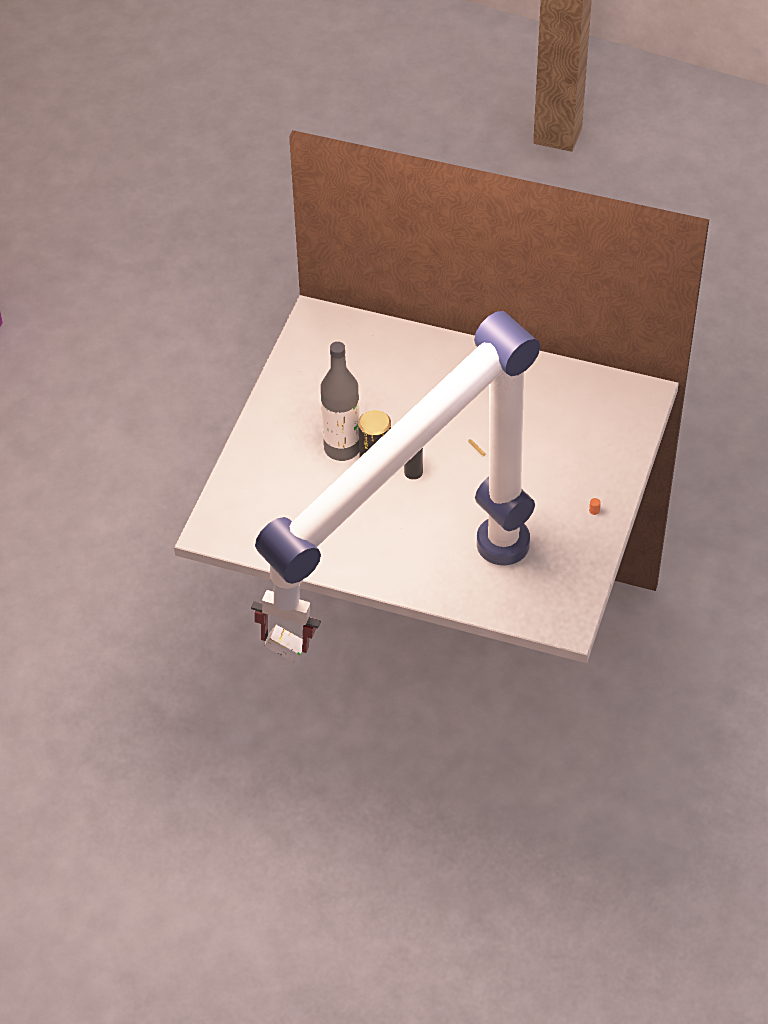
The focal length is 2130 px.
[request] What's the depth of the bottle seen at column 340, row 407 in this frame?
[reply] About 4.24 metres.
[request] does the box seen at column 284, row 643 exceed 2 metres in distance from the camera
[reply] yes
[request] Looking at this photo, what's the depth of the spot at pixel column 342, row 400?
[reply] Close to 4.22 metres.
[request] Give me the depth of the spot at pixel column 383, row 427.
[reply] It's about 4.26 metres away.
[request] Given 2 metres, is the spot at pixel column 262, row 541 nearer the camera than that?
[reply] no
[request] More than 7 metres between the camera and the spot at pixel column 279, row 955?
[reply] no
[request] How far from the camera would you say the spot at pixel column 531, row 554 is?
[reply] Maybe 4.21 metres.
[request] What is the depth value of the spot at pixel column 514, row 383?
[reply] Around 3.80 metres.
